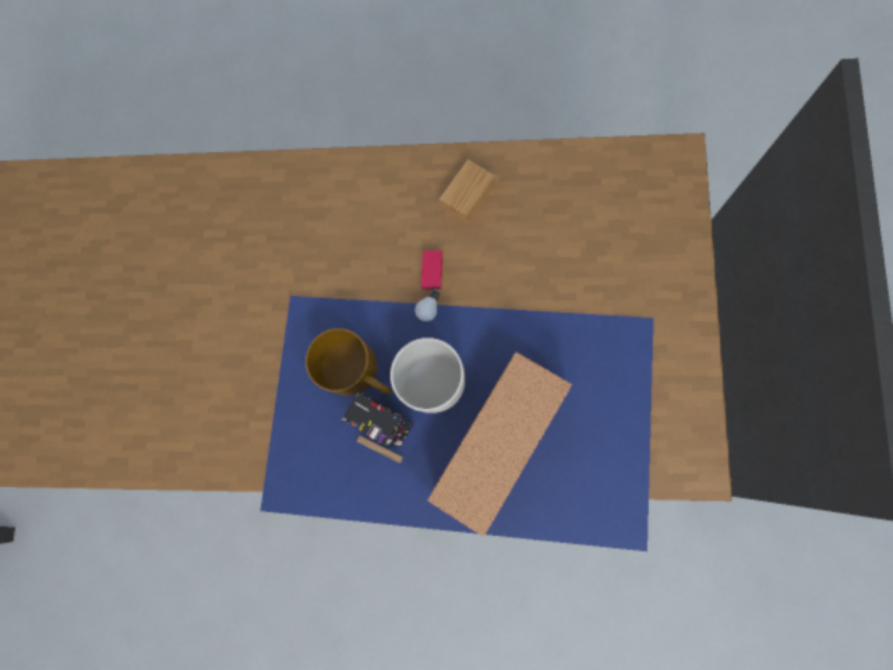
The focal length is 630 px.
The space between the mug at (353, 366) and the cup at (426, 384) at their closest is 1.2 centimetres.
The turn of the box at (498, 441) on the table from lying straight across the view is 58°.
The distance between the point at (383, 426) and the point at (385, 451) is 10.7 centimetres.
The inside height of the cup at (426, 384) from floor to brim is 8.5 centimetres.
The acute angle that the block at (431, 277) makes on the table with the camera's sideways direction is 87°.
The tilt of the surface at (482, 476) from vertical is 90°.
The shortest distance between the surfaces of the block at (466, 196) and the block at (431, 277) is 6.0 centimetres.
